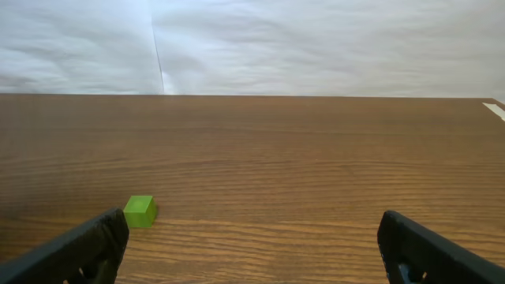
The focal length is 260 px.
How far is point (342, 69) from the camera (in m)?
0.596
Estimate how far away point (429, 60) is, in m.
0.579
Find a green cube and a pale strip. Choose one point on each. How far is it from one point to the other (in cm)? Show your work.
Green cube: pixel (140, 212), depth ~ 28.6 cm
Pale strip: pixel (496, 111), depth ~ 55.8 cm
Difference across the image ~ 67.2 cm
Depth difference = 55.8 - 28.6 = 27.2 cm
Straight-line distance = sqrt(difference across the image**2 + depth difference**2) = sqrt(67.2**2 + 27.2**2) = 72.5 cm
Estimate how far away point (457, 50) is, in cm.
56.6
